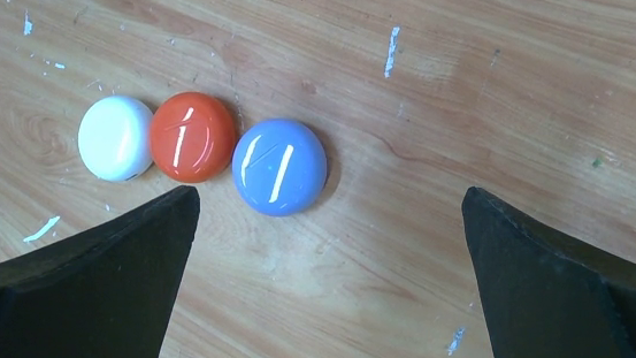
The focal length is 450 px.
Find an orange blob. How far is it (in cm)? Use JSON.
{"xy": [192, 127], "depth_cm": 23.2}
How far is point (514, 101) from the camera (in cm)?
20.8
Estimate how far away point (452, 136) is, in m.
0.21
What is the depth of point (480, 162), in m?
0.21
